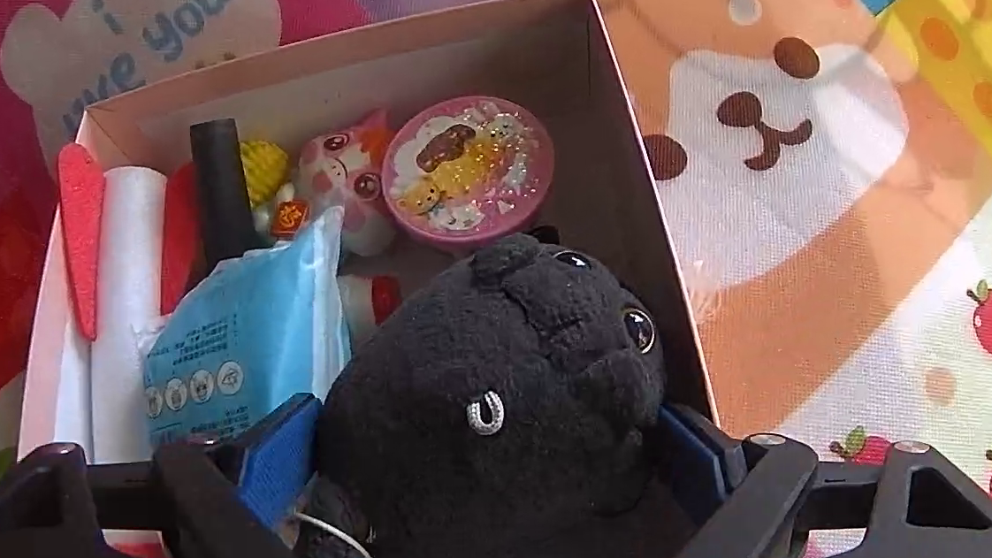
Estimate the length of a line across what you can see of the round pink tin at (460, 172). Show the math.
True span ≈ 5.6 cm
Edges: (383, 197), (552, 144)
Span in the image = sqrt((552 - 383)^2 + (197 - 144)^2) = 177 px
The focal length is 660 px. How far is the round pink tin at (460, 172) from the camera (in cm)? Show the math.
Depth = focal length * true span / span in the image = 660 * 5.6 / 177 = 20.9 cm
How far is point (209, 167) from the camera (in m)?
0.214
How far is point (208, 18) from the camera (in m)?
0.265
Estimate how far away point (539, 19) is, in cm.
21.1
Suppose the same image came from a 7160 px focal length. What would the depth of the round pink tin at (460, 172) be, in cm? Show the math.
Depth = focal length * true span / span in the image = 7160 * 5.6 / 177 = 226.5 cm
